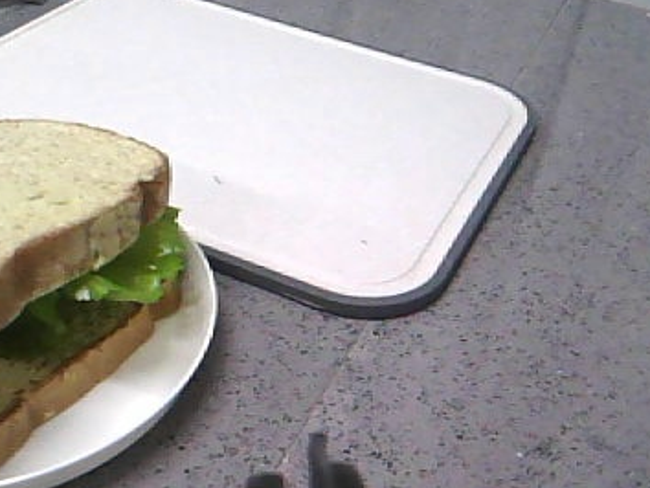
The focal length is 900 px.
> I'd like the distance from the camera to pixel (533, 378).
About 0.368 m
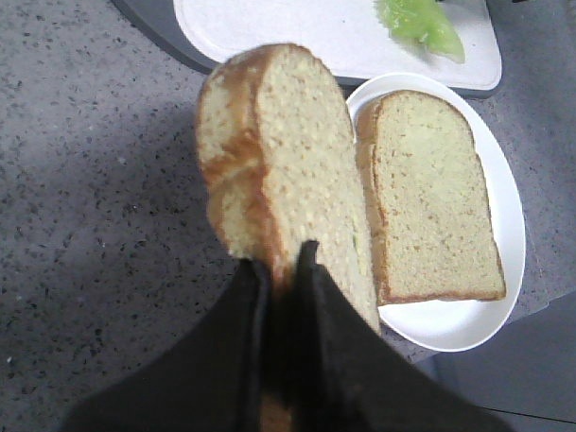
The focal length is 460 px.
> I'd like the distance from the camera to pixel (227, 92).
About 0.120 m
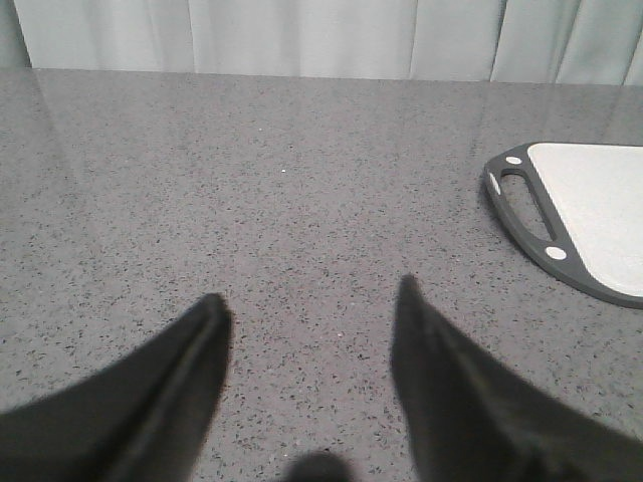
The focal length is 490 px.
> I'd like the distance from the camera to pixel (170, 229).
About 0.425 m
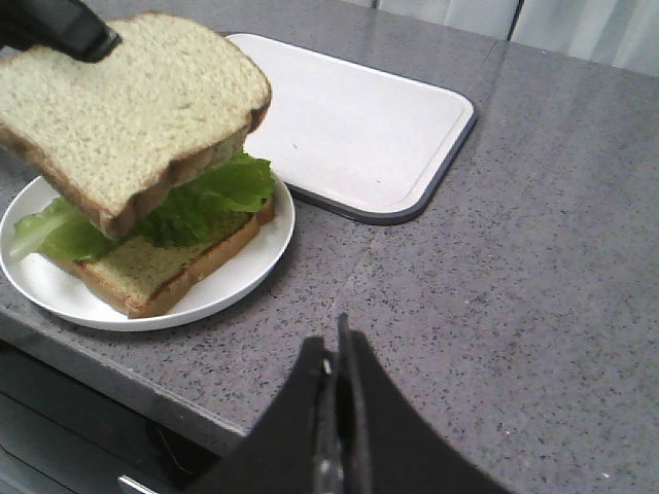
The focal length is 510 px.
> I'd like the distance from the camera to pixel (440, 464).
About 0.066 m
